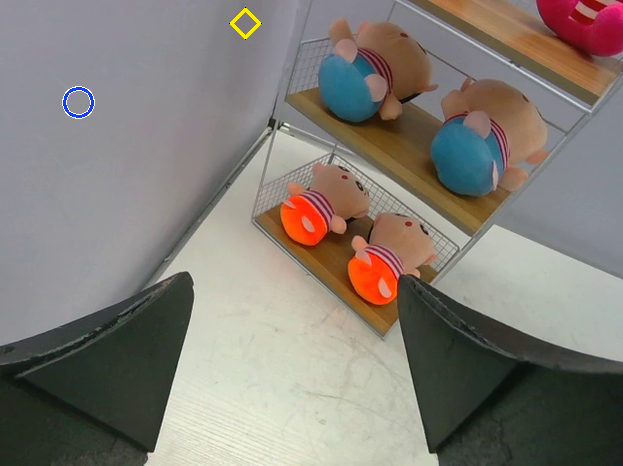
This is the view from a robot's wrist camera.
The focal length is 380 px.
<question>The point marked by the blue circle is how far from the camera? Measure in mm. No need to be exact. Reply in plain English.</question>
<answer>About 295 mm from the camera.</answer>
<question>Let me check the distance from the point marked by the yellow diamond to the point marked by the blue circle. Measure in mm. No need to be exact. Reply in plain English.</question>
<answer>Around 336 mm, point to point.</answer>
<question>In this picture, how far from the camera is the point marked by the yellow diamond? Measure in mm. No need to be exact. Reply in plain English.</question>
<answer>Maybe 548 mm.</answer>
